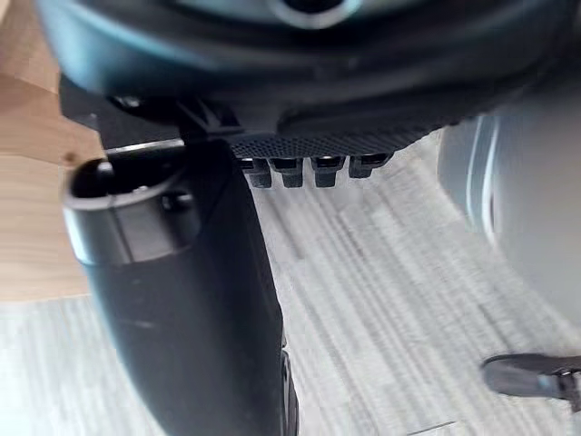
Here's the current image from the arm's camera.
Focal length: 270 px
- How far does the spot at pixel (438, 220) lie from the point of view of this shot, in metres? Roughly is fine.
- 0.56 metres
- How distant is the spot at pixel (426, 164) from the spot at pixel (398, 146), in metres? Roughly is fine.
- 0.57 metres
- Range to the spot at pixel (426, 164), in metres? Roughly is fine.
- 0.58 metres
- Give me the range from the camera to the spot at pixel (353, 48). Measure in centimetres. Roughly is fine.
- 4 centimetres
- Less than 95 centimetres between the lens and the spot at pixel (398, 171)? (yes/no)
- yes
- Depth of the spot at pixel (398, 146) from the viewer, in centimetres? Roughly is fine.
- 8 centimetres
